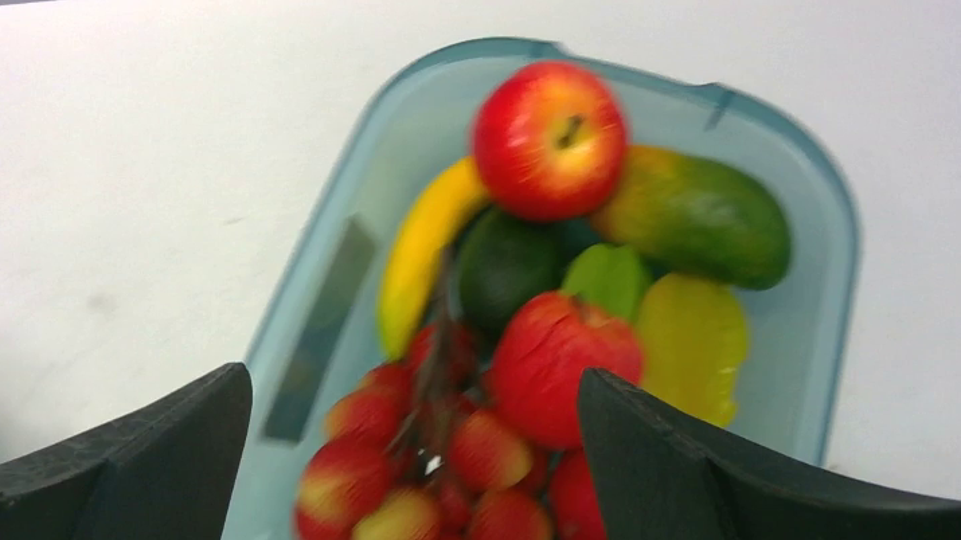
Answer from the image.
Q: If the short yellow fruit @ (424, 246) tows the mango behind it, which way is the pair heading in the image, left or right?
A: left
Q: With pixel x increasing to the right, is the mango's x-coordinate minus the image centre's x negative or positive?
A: positive
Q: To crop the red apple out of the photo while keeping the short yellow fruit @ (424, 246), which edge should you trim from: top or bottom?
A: top
